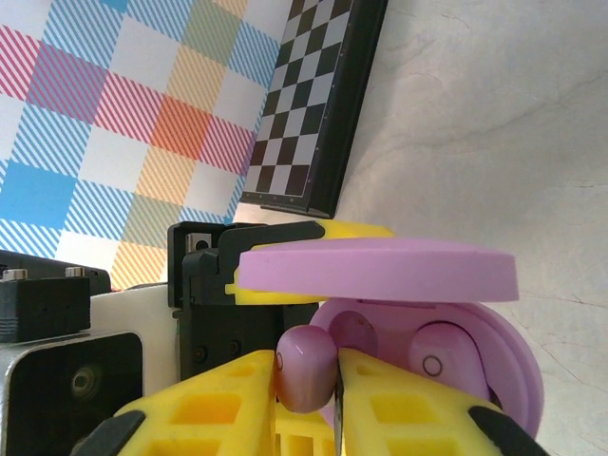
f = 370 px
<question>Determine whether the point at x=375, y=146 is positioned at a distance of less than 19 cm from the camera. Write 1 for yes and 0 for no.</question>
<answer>0</answer>
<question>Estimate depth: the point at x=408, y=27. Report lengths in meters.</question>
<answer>Roughly 0.431 m.</answer>
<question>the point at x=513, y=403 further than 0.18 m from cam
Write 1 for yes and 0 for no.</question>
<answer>0</answer>
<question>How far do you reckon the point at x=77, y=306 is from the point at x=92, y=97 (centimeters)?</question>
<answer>Approximately 57.1 cm.</answer>
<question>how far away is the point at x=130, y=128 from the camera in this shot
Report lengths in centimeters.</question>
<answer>It's 60.9 cm away.</answer>
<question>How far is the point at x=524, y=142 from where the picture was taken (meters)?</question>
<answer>About 0.298 m.</answer>
